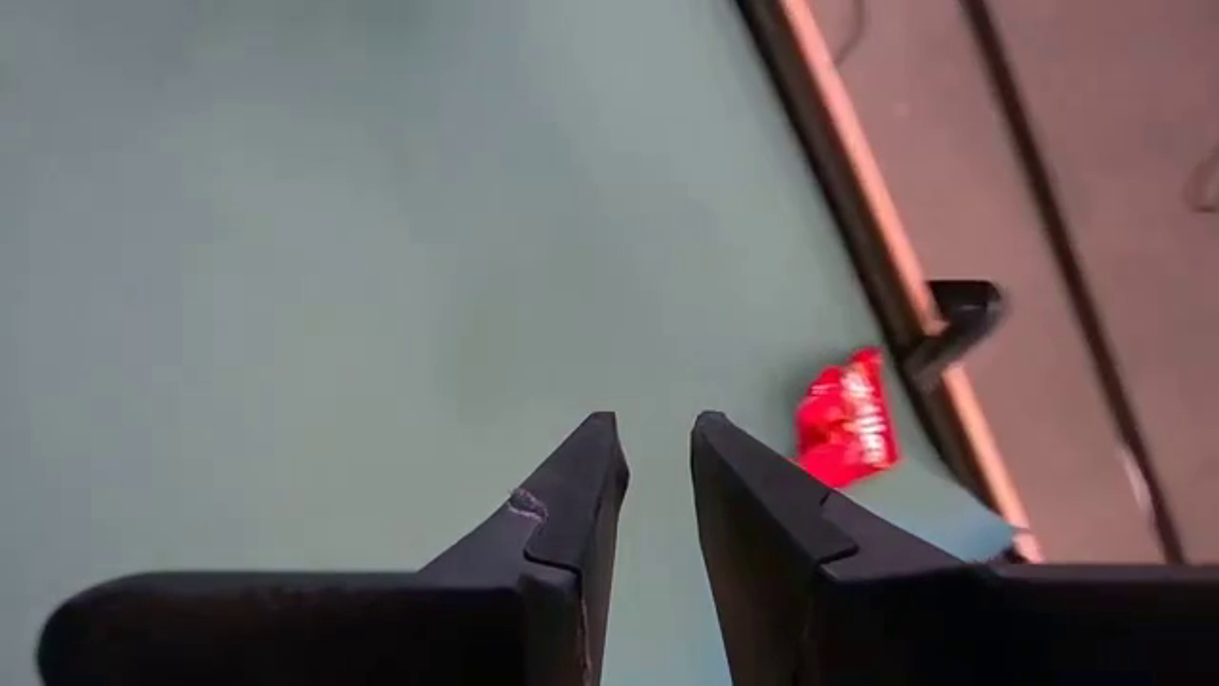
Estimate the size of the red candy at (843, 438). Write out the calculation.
True span ≈ 6.9 cm
Edges: (832, 368), (851, 482)
Apparent span = √((851 − 832)² + (482 − 368)²) = 116 px
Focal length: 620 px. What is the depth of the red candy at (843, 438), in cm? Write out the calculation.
Distance = focal length × true span / apparent span = 620 × 6.9 / 116 = 36.9 cm
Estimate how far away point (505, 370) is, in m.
0.32
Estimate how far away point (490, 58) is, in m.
0.31
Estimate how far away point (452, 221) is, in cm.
31.2
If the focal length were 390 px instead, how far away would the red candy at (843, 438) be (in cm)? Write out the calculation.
Distance = focal length × true span / apparent span = 390 × 6.9 / 116 = 23.2 cm
